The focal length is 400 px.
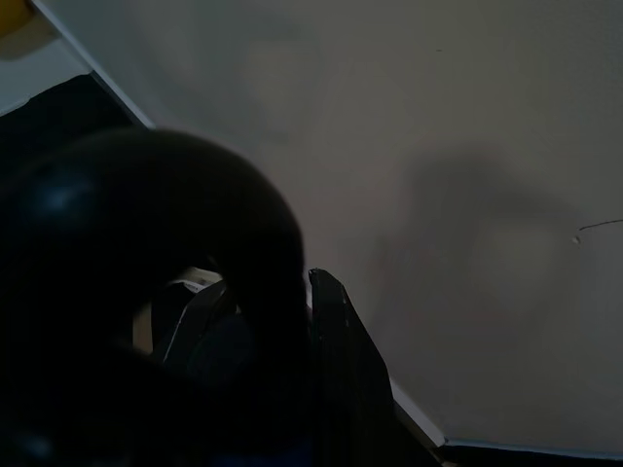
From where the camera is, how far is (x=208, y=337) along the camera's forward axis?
0.074 meters

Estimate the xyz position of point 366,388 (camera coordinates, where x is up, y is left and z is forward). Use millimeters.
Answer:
(-27, -9, 65)

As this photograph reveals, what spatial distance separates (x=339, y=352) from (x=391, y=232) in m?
0.223

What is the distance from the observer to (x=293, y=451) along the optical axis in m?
0.063

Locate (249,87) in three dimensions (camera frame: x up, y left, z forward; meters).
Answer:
(0.105, 0.046, 0.296)

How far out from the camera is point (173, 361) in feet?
0.229

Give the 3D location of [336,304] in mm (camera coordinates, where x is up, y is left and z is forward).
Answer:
(-17, -6, 86)

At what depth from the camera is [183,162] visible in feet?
0.202

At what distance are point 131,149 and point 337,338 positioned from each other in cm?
4.8

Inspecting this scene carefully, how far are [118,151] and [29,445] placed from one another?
0.129ft

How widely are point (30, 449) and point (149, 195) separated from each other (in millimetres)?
34

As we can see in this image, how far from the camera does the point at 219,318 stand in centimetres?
8.2

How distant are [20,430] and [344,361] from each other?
4.6 centimetres

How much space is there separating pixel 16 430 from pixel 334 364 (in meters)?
0.044

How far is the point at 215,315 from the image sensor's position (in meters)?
0.084

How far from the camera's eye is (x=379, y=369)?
71mm

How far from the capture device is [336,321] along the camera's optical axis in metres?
0.078

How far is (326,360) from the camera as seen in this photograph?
6.9 centimetres
